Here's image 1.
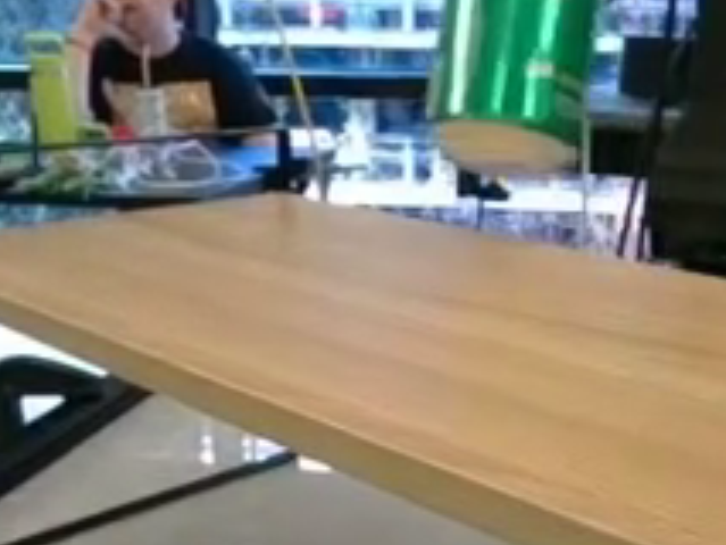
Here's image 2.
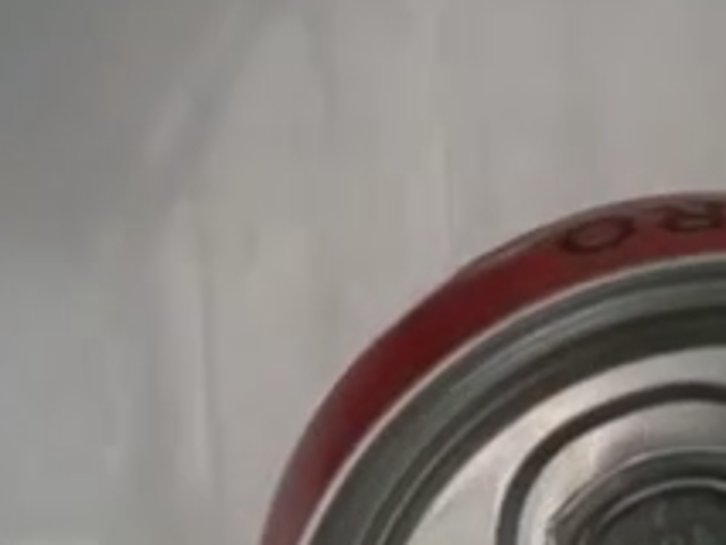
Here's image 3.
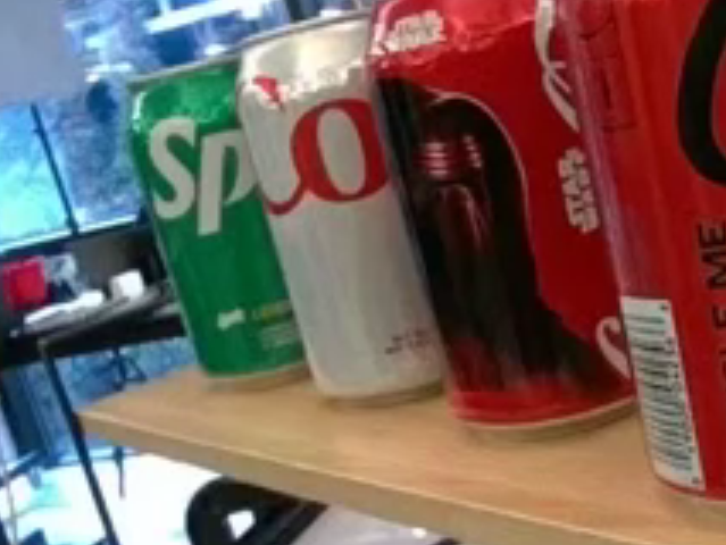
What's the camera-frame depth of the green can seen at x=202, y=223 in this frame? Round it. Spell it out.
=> Forty-two centimetres
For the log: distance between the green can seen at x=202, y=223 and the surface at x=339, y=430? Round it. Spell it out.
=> Eleven centimetres
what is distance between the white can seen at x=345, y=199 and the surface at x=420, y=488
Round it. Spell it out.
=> Ten centimetres
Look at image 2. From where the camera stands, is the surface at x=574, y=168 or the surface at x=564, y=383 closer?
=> The surface at x=564, y=383
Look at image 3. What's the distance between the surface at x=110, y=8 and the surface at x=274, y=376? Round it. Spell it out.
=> Three hundred twenty-four centimetres
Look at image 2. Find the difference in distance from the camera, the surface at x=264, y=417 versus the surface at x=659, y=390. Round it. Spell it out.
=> Twelve centimetres
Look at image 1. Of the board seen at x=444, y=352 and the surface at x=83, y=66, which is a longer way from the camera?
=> The surface at x=83, y=66
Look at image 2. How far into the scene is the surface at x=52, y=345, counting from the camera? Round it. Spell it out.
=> Nineteen centimetres
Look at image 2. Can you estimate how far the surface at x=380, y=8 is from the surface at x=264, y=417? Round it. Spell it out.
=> Seven centimetres
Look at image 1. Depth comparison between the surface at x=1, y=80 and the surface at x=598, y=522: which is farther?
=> The surface at x=1, y=80
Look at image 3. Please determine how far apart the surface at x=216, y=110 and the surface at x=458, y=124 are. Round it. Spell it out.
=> Sixteen centimetres
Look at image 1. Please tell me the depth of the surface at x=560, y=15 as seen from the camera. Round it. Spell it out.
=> Forty-four centimetres
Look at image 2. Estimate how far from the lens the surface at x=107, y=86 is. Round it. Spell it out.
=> Twenty centimetres
